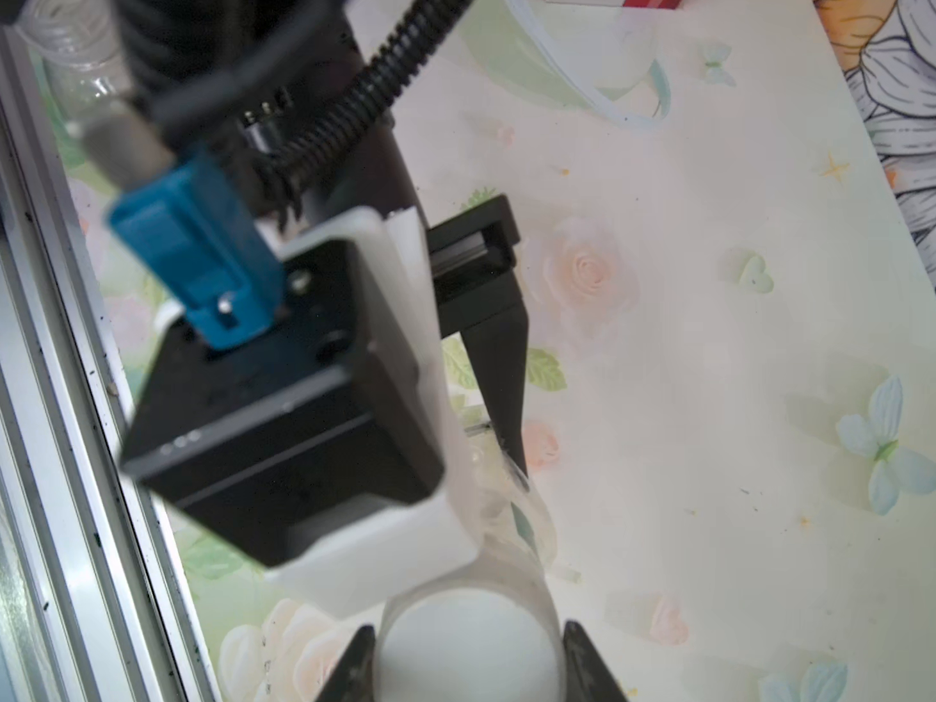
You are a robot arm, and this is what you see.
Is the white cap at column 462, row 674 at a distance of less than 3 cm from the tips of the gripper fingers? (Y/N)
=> Y
